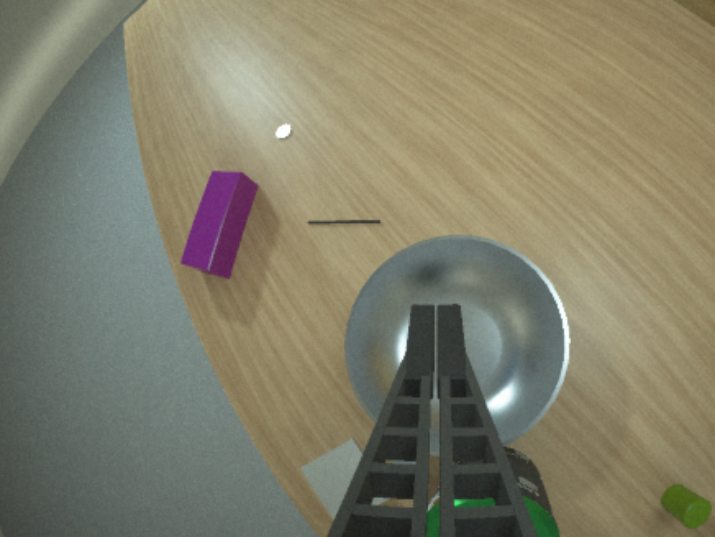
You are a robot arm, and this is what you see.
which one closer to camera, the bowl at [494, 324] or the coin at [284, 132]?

the bowl

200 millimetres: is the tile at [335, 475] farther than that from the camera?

yes

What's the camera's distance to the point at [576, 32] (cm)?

29.7 centimetres

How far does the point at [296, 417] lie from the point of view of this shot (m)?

0.305 metres

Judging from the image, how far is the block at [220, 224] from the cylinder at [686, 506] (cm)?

44.7 centimetres

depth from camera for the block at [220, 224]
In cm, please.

34.6 centimetres

